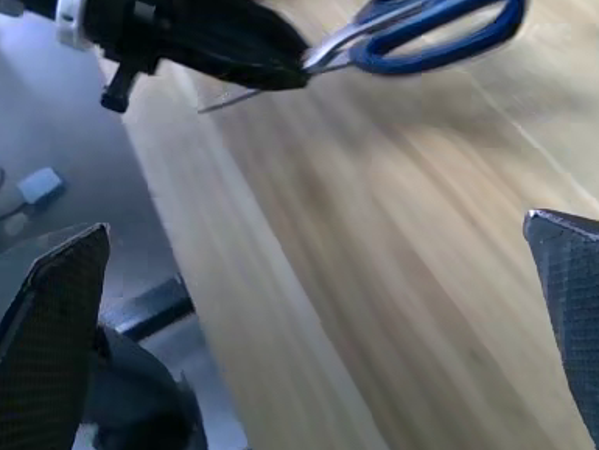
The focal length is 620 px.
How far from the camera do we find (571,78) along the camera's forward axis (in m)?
0.319

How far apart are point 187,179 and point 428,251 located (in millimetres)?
146

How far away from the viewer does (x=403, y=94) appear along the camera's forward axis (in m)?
0.343

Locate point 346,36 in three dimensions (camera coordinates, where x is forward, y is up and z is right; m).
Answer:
(0.313, 0.097, 0.023)

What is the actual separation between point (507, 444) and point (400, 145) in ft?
0.504

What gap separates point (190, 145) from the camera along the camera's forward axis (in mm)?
367

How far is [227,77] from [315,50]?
51 millimetres

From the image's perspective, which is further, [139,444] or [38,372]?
[139,444]

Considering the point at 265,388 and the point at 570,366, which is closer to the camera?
the point at 570,366

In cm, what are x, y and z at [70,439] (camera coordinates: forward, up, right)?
(8.3, -2.9, -3.1)

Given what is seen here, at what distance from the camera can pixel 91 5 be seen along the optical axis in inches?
10.33

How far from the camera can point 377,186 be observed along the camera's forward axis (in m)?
0.319

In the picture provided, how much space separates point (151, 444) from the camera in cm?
60.9

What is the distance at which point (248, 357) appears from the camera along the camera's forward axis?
0.292 metres

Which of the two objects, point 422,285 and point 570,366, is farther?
point 422,285

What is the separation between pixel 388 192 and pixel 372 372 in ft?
0.304

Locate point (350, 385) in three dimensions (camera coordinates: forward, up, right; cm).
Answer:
(27.2, -6.9, 2.2)

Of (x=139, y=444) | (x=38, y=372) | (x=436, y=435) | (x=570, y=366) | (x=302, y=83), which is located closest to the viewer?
(x=38, y=372)

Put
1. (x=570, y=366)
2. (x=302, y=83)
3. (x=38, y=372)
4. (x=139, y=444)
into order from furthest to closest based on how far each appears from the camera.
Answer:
(x=139, y=444) → (x=302, y=83) → (x=570, y=366) → (x=38, y=372)

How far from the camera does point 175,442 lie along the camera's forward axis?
0.626 m

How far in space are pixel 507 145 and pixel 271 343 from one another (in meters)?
0.151

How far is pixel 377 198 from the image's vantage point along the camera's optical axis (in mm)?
315

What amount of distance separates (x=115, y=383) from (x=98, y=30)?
337mm
